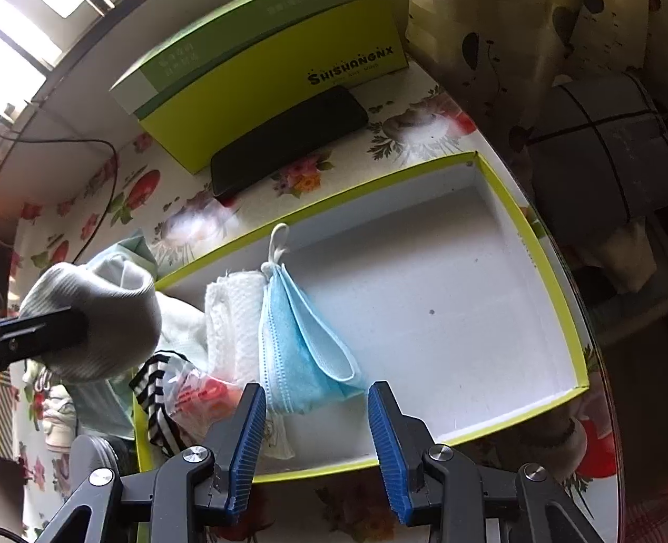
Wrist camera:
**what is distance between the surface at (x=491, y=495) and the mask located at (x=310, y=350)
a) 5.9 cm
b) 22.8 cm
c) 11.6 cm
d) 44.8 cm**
c

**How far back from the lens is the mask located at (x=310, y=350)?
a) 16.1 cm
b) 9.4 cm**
a

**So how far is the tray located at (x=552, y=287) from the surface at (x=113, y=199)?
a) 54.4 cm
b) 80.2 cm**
a

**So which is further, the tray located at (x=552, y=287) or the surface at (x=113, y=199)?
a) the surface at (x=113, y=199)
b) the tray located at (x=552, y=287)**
a

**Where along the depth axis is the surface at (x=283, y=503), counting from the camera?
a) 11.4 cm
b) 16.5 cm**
b

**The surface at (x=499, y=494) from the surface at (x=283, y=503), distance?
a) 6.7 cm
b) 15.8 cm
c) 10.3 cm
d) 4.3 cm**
b

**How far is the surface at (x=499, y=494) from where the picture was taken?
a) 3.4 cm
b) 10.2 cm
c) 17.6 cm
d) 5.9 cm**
d

